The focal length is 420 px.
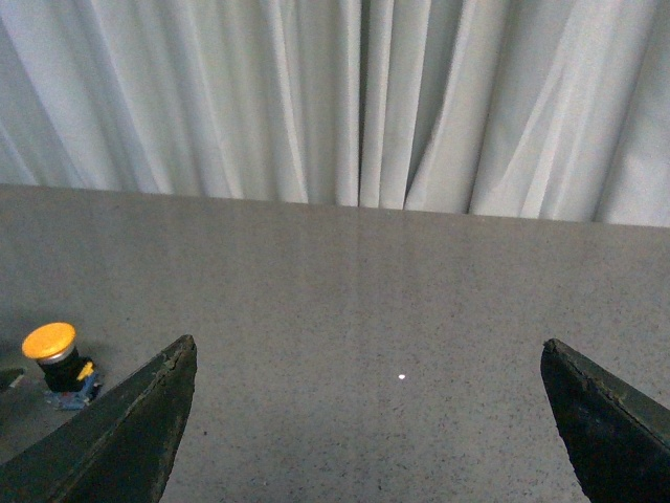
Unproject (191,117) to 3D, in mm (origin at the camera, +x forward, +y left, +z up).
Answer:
(666, 232, 222)

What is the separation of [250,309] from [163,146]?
406 millimetres

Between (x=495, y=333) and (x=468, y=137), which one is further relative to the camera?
(x=468, y=137)

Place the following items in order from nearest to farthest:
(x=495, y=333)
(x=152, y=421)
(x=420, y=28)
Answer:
(x=152, y=421) < (x=495, y=333) < (x=420, y=28)

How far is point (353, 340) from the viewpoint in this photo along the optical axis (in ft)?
1.406

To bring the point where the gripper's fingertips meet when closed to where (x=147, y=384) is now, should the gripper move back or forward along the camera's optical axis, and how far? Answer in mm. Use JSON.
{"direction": "back", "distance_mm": 22}

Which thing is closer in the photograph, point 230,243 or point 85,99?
point 230,243

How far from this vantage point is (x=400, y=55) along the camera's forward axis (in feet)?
1.762

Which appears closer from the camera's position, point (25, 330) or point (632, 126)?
point (25, 330)

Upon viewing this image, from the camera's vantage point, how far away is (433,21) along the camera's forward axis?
51.6cm

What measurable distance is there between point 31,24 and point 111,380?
22.91 inches

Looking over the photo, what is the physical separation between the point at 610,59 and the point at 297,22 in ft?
1.326

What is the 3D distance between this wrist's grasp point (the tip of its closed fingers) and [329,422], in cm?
27.1

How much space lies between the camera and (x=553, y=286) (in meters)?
0.495

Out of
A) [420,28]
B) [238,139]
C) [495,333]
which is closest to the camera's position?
[495,333]

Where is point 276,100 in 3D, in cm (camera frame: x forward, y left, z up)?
(61.7, 8.7, 23.2)

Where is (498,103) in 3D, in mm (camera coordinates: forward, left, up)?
(553, -218, 204)

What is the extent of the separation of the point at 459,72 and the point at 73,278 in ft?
1.843

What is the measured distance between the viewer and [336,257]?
56.6 centimetres

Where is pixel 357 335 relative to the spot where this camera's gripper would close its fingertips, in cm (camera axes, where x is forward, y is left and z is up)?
(33.4, -1.5, -6.0)

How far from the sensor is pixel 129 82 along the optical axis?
2.129 feet

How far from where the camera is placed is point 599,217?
2.056ft

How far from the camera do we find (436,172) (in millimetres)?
635

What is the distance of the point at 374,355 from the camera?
409 millimetres

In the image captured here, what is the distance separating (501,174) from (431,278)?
20.1 cm

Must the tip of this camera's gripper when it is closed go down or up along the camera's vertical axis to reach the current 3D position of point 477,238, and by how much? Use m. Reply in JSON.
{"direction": "up", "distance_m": 0.048}

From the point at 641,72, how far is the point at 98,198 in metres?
0.845
